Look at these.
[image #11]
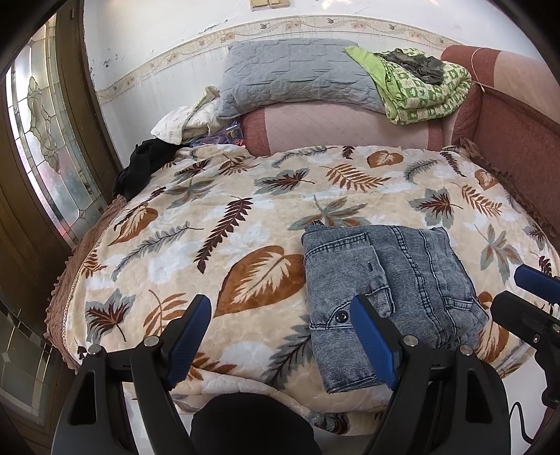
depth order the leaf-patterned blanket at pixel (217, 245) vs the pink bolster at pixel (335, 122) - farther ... The pink bolster
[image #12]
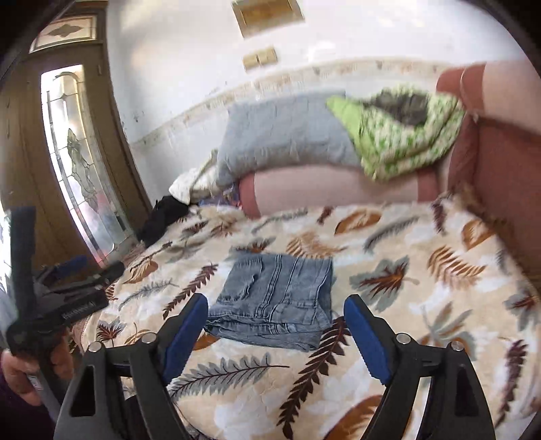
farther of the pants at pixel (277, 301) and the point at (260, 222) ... The point at (260, 222)
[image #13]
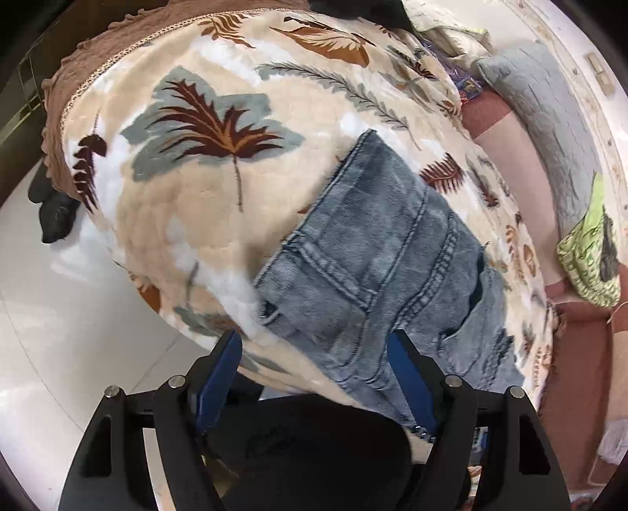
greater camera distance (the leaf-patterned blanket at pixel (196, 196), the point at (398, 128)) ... The point at (398, 128)
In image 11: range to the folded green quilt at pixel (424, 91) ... 44.8 cm
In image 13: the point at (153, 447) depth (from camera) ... 37.9 cm
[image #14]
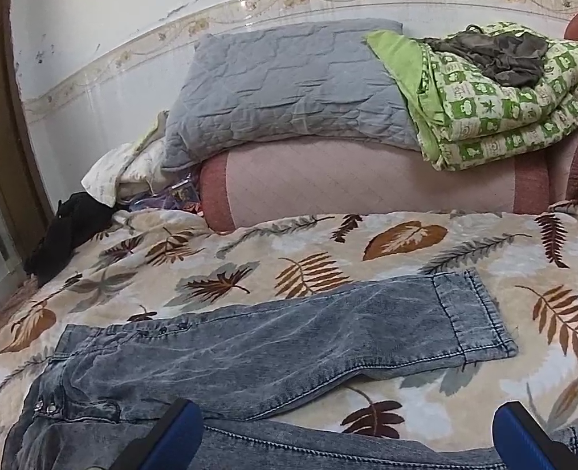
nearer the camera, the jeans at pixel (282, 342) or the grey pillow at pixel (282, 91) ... The jeans
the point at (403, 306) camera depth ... 41.0 cm
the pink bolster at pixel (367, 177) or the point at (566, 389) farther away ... The pink bolster at pixel (367, 177)
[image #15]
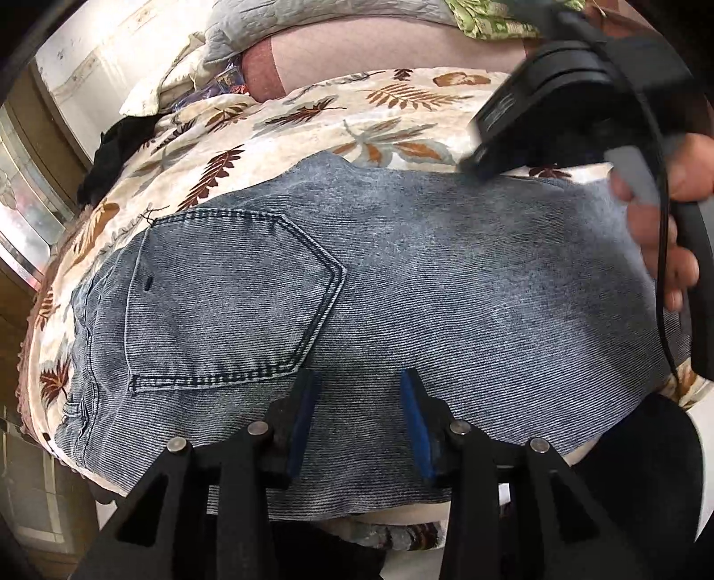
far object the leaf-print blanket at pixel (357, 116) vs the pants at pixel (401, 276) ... The leaf-print blanket
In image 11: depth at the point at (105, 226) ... 51.7 cm
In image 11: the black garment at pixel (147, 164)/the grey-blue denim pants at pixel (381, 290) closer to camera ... The grey-blue denim pants
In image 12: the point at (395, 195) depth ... 63.2 cm
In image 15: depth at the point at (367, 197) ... 17.0 cm
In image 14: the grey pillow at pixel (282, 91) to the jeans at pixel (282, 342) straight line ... 53.1 cm
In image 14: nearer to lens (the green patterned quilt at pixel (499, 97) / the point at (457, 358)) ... The point at (457, 358)
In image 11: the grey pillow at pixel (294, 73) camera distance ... 56.7 cm
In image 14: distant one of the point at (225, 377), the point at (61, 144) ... The point at (61, 144)
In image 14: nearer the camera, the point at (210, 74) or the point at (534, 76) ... The point at (534, 76)
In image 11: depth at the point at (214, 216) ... 46.1 cm
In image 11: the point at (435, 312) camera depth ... 18.5 cm
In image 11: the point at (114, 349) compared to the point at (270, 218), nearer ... The point at (114, 349)
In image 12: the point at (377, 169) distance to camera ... 57.0 cm
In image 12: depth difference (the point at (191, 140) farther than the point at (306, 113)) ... 37.8 cm
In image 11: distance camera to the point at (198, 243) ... 39.7 cm
